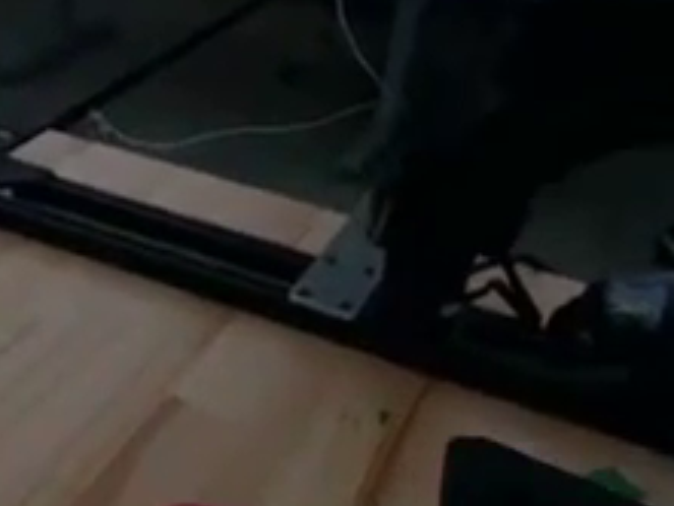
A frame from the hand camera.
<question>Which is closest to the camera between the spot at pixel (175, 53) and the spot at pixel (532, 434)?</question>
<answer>The spot at pixel (532, 434).</answer>
